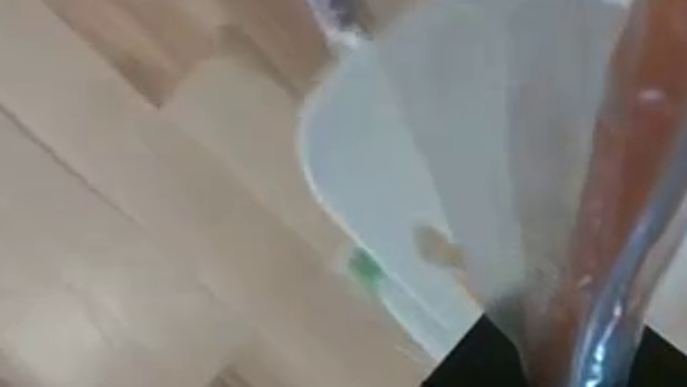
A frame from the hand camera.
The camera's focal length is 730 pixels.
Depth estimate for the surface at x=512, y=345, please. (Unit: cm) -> 8.3 cm
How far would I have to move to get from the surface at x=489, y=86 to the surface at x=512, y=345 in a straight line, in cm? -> 15.5 cm
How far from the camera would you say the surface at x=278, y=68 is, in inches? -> 9.9 in
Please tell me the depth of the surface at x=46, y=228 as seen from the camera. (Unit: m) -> 0.306 m
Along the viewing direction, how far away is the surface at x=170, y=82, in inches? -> 10.5 in
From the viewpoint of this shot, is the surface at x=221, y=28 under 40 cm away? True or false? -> true
